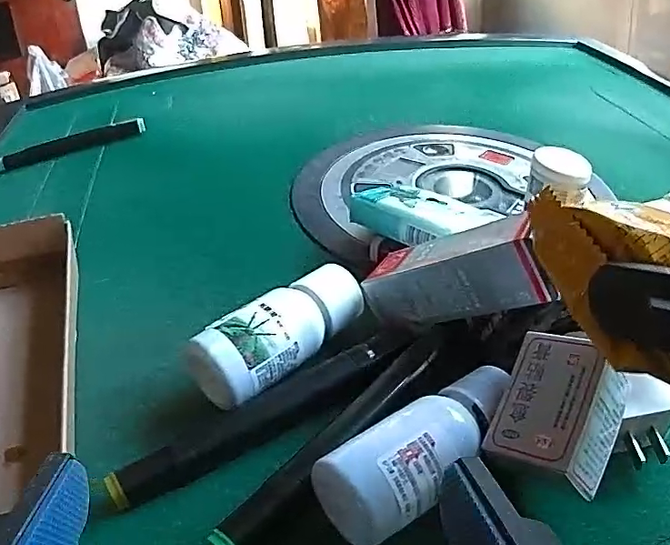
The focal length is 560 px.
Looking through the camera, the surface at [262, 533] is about 171 mm away.
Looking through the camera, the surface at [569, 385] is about 172 mm away.
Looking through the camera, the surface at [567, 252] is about 150 mm away.
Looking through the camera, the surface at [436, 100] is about 530 mm away.
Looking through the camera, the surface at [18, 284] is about 296 mm away.
